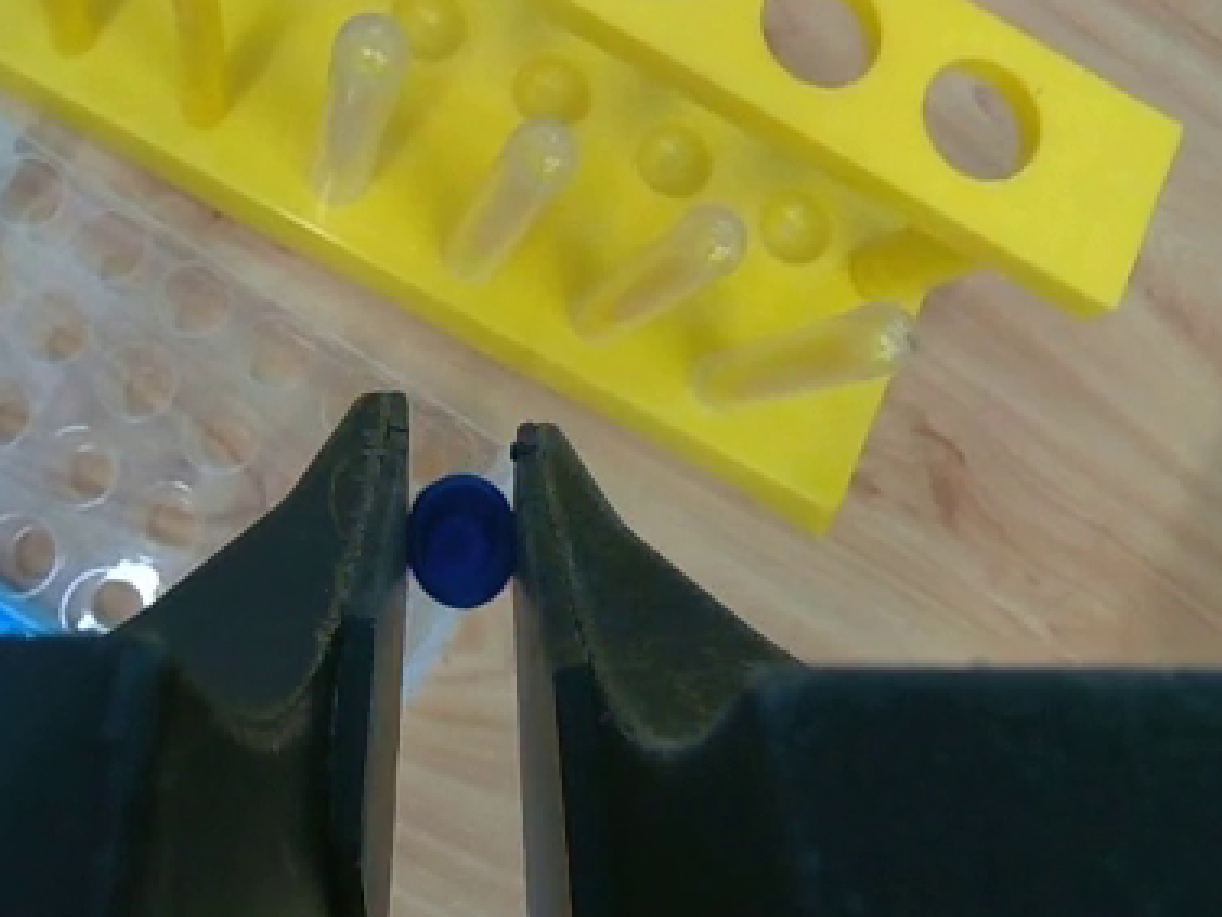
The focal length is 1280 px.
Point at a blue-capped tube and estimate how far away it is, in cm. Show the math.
Pixel: (456, 544)
Endpoints: (461, 473), (461, 609)
Span in the image = 609 - 473 = 136 px
True span ≈ 1.4 cm
Distance = focal length · true span / span in the image = 1280 · 1.4 / 136 = 13.2 cm
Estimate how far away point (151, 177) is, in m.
0.279
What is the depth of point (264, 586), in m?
0.093
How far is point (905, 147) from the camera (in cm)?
21.1
